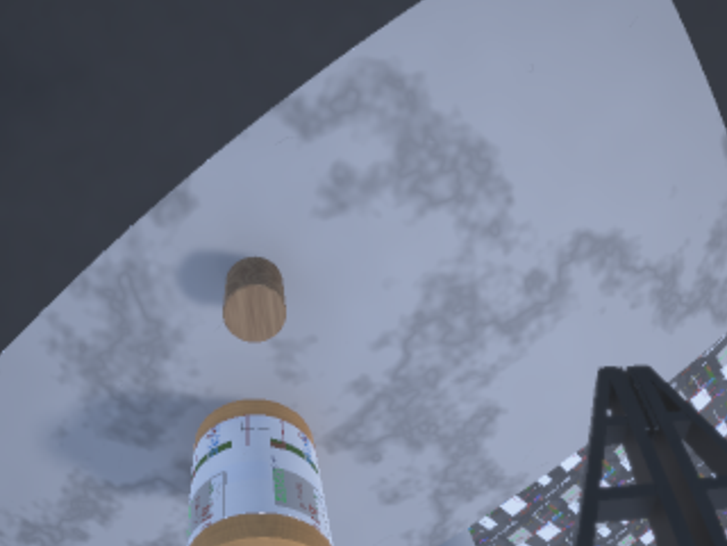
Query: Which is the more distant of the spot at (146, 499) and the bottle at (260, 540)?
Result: spot at (146, 499)
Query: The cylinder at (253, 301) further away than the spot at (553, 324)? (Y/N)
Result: N
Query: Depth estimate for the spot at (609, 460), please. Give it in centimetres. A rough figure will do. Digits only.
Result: 123
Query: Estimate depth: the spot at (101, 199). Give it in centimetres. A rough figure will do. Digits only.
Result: 26
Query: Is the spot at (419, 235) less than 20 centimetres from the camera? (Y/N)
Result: N
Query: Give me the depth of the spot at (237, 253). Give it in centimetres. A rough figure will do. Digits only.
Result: 28
